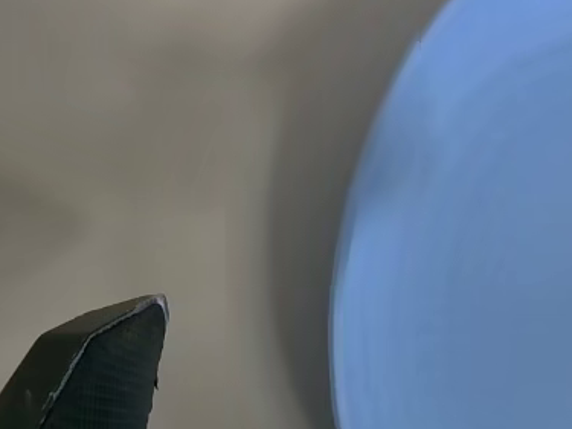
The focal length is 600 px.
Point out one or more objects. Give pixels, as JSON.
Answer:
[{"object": "blue plate", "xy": [568, 277]}]

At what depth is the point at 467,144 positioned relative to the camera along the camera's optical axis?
0.473 feet

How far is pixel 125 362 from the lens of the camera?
0.084m

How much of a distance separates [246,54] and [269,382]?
0.070 meters

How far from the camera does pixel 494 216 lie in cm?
14.7

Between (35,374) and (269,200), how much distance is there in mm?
69

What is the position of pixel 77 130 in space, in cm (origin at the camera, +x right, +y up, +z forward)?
(-4.0, 1.6, 12.0)

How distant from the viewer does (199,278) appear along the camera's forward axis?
12.5 centimetres

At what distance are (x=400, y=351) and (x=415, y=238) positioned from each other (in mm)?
27

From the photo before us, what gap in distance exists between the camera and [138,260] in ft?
0.401

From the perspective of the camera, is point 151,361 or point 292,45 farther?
point 292,45

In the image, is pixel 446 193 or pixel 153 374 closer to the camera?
pixel 153 374

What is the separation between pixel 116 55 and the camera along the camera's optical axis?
12.3cm

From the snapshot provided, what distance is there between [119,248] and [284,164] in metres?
0.038

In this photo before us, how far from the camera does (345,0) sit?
0.447ft

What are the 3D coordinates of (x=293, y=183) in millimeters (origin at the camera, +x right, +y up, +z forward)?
(2, 6, 132)

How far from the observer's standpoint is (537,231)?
15.1 cm
